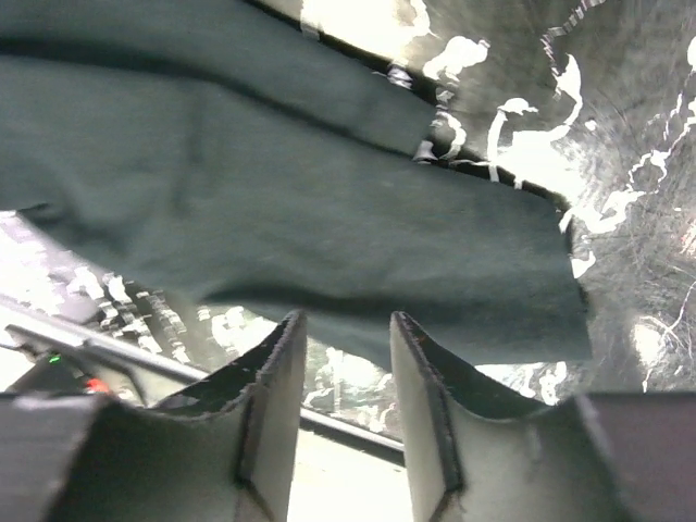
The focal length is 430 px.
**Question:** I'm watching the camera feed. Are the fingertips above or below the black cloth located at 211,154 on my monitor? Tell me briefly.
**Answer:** The fingertips appear below the black cloth located at 211,154 in the photo.

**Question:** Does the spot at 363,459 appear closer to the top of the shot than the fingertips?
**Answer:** No.

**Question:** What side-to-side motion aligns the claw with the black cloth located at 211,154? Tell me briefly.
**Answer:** Close to 6.8 cm to the left.

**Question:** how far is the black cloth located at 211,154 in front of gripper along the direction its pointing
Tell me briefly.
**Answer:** About 9.7 cm, forward only.

